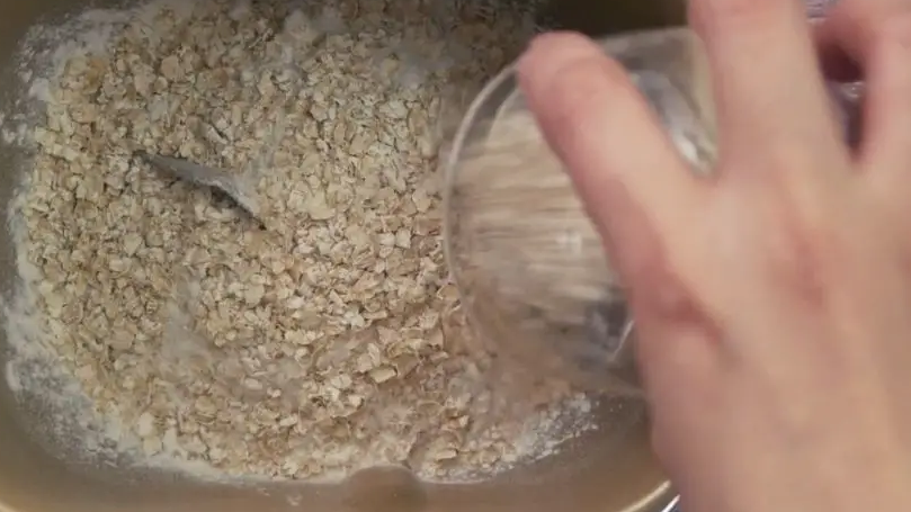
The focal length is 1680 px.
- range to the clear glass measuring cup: 33.4 cm
